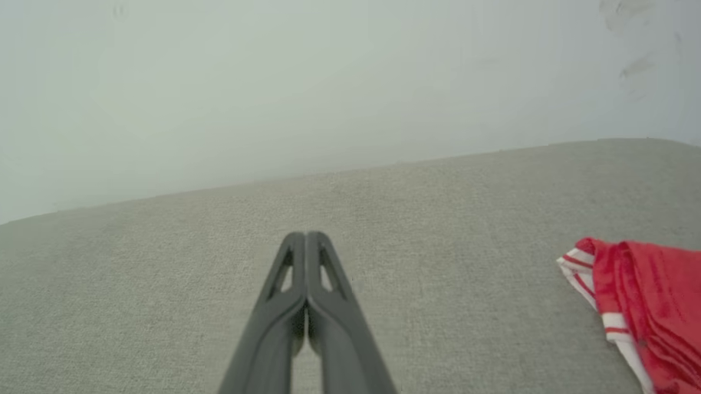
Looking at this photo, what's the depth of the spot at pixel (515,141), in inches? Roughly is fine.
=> ~26 in
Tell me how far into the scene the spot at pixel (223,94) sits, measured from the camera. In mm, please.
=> ~627 mm
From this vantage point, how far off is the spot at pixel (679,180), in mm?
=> ~376 mm
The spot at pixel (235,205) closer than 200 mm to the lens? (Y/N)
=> N
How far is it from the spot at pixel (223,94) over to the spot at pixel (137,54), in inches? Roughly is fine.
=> ~6 in
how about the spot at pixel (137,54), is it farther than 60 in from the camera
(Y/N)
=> N
